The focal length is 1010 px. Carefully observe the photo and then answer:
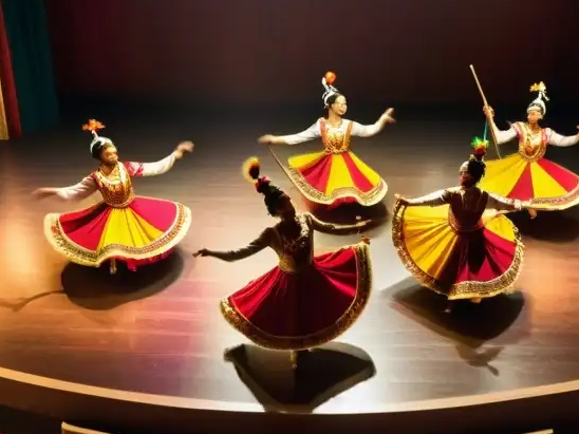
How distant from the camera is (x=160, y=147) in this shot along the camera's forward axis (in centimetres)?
973

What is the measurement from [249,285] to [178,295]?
1.13 metres

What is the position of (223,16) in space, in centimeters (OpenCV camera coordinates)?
(-66, -202, 1007)

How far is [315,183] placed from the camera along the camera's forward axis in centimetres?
832

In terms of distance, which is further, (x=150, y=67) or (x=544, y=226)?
(x=150, y=67)

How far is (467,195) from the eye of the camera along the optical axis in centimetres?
690

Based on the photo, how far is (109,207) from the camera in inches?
305

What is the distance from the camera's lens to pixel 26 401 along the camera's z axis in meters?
6.88

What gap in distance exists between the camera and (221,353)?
23.3ft

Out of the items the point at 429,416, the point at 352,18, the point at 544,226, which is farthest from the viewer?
the point at 352,18

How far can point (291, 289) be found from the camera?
21.4 feet

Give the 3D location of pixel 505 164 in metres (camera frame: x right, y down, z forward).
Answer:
(1.82, -0.44, 8.41)

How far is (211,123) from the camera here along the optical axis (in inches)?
401

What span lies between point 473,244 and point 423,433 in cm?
141

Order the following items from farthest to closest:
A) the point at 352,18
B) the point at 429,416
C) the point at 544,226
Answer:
the point at 352,18 → the point at 544,226 → the point at 429,416

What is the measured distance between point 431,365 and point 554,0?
15.1ft

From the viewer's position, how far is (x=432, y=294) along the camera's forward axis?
25.1ft

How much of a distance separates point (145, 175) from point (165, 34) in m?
2.24

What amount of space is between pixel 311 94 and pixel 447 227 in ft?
11.9

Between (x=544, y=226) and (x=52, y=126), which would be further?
(x=52, y=126)

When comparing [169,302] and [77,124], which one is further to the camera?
[77,124]

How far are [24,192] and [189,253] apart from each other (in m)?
1.84

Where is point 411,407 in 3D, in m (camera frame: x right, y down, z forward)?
(0.79, 1.23, 6.52)
